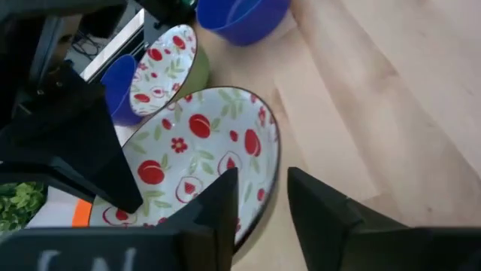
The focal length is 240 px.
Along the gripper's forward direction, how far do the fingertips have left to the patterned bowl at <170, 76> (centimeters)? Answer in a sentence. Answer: Counting only the direction the gripper points, the patterned bowl at <170, 76> is ahead of the jaw tips by 25.3 centimeters.
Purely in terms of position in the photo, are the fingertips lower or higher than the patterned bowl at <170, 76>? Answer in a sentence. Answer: The fingertips are lower in the photo.
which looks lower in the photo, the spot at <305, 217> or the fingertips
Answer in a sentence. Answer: In the photo, the spot at <305, 217> appears lower than the fingertips.
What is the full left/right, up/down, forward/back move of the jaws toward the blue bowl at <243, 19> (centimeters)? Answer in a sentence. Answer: Using the gripper's own axes, the move from the fingertips to the blue bowl at <243, 19> is 1.0 centimeters to the left, 8.5 centimeters up and 18.4 centimeters forward.
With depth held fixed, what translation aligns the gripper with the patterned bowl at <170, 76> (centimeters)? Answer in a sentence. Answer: The sideways and vertical offset from the gripper's axis to the patterned bowl at <170, 76> is 11.1 centimeters to the left and 2.0 centimeters up.
